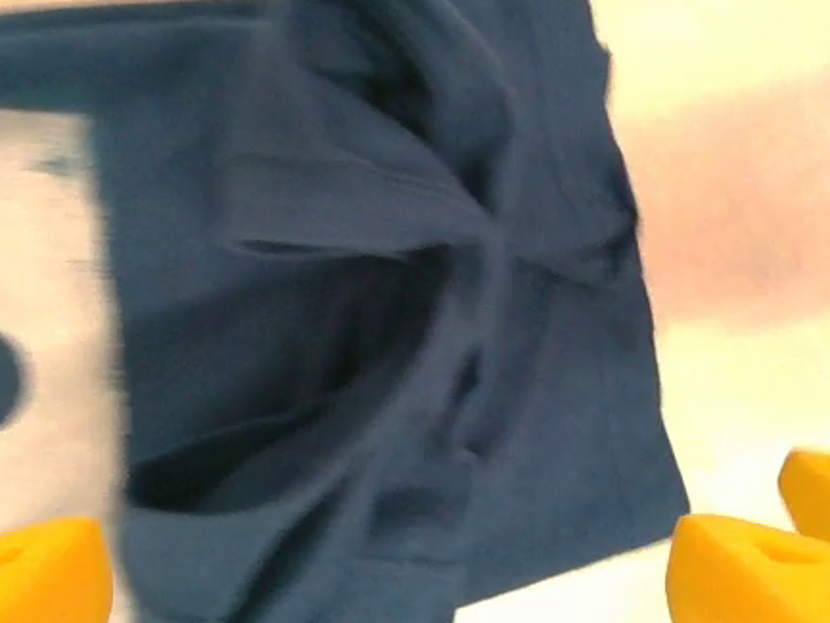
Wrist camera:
Input: How much more must the gripper move forward for its fingers to be level with the navy cloth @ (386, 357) in mm?
Output: about 132 millimetres
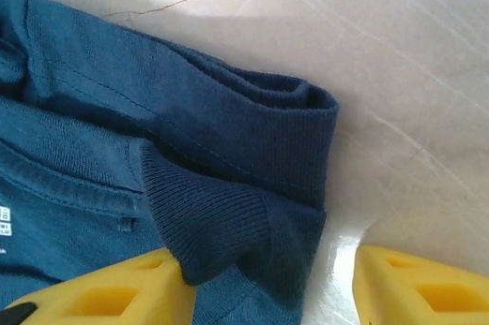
Input: How much more must the gripper move forward for its fingers to be level with the cloth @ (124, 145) in mm?
Output: about 24 millimetres
